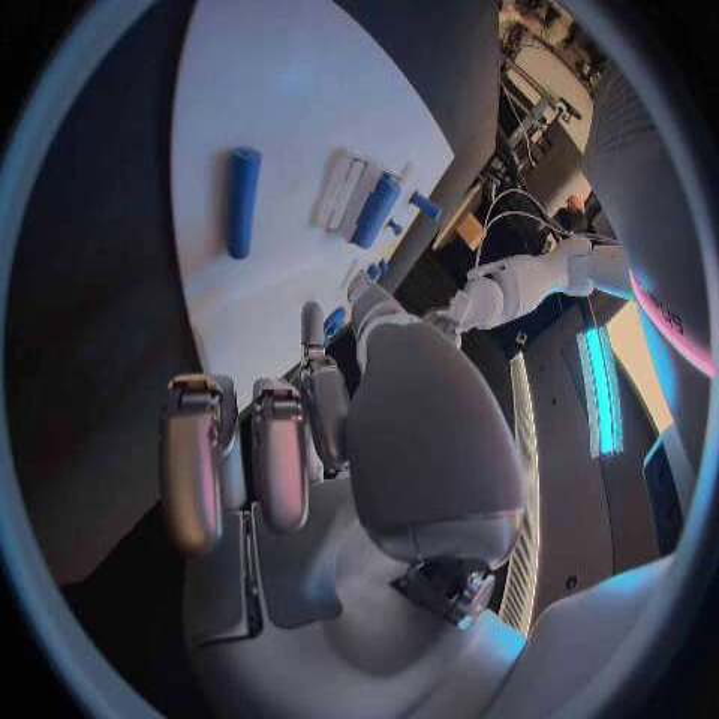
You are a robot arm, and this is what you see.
How far from the camera would you say the surface at x=330, y=256 is in cm?
By my estimate, the surface at x=330, y=256 is 21.6 cm from the camera.
farther from camera: the surface at x=193, y=367 or the surface at x=534, y=406?
Between the surface at x=534, y=406 and the surface at x=193, y=367, the one that lies farther from the camera is the surface at x=534, y=406.
Estimate the true distance between the surface at x=277, y=201 and the surface at x=298, y=150. (Unit: cm)
The surface at x=277, y=201 and the surface at x=298, y=150 are 3.0 cm apart.
What is the distance between the camera and the surface at x=211, y=336 in cm?
The surface at x=211, y=336 lies at roughly 14.4 cm from the camera.
Tell me how far into the scene the surface at x=277, y=201 sits, measured from the camera. (Unit: cm)
Measured from the camera, the surface at x=277, y=201 is 11.1 cm away.
